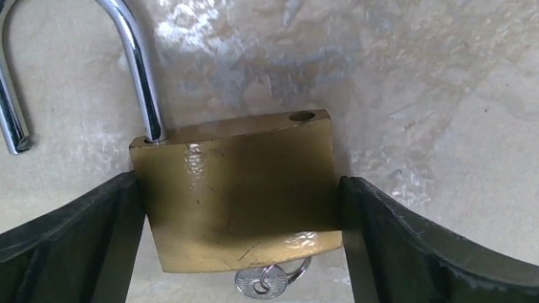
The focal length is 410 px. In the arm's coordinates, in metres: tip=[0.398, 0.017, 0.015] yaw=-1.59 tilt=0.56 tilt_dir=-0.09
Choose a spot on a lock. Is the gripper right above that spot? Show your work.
Lock: pixel (236, 177)
Spot straight below the gripper: (242, 182)
Error right in the image ≈ -0.002 m
Error up in the image ≈ 0.010 m
Image right, in the arm's axes = (cos(yaw), sin(yaw)) = (cos(-1.59), sin(-1.59)) = (-0.019, -1.000)
Image up, in the arm's axes = (-sin(yaw), cos(yaw)) = (1.000, -0.019)
Move = error right · image right + error up · image up = -0.002 · (-0.019, -1.000) + 0.010 · (1.000, -0.019) = (0.010, 0.002) m
New position = tip + move = (0.398, 0.017) + (0.010, 0.002) = (0.408, 0.019) m
Distance to move = √(0.010² + 0.002²) = 0.010 m
Lined up (within 0.02 m)? 0.010 < 0.02, so yes
